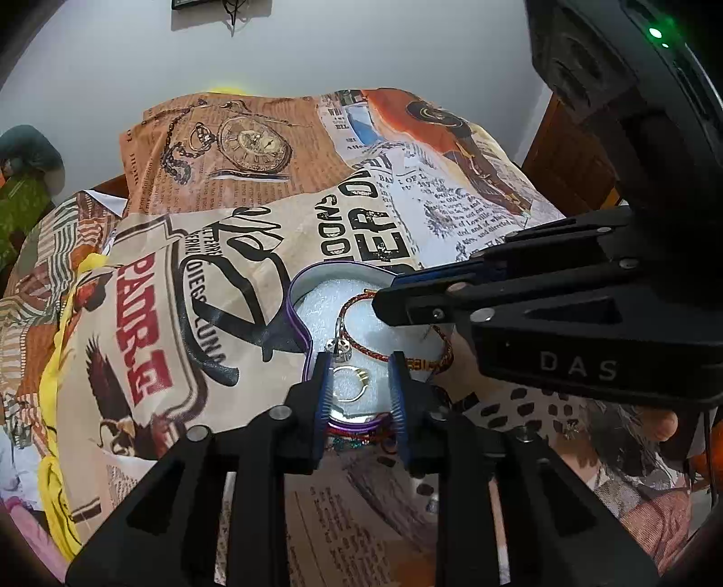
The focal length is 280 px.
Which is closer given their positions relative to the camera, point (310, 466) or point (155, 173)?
point (310, 466)

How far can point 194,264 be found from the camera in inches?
6.85

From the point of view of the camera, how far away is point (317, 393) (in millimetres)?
93

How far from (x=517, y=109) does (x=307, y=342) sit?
215.5 centimetres

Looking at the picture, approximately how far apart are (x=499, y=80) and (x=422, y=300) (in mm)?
1907

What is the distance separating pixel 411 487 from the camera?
0.403 ft

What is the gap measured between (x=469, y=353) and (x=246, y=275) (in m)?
0.162

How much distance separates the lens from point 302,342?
0.524 ft

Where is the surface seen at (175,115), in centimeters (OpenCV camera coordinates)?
(-29.7, -27.8, 29.9)

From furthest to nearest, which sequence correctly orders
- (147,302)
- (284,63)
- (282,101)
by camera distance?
(284,63), (282,101), (147,302)

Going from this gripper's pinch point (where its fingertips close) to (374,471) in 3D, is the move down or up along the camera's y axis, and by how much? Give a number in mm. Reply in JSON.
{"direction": "down", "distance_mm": 64}

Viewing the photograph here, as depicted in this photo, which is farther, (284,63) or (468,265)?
(284,63)

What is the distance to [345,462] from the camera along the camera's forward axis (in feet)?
0.432

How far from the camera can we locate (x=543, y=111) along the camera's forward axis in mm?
1391

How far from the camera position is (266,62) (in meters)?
0.822

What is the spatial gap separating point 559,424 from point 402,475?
0.097 m

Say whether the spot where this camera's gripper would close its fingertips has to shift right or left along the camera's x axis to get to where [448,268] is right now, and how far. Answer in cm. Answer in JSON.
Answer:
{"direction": "right", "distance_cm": 4.0}

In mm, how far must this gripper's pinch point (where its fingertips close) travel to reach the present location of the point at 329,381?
30

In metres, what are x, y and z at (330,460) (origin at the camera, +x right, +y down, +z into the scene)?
(-0.017, 0.094, 0.131)

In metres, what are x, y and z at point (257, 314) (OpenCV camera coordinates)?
(-0.068, 0.015, 0.172)

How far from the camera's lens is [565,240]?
94mm

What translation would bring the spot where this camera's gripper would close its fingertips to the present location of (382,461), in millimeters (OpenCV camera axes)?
(12, 60, 3)

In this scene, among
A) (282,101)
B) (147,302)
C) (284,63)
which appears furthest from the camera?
(284,63)

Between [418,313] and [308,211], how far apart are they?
157mm

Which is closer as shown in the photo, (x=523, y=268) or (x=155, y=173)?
(x=523, y=268)

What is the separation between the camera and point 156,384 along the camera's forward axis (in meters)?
0.121

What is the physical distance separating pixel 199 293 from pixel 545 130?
226.3 cm
